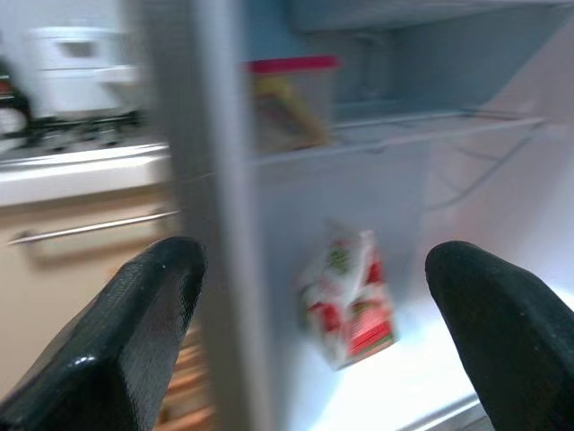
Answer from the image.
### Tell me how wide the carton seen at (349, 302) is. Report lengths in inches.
3.3 in.

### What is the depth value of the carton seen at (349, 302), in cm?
32.0 cm.

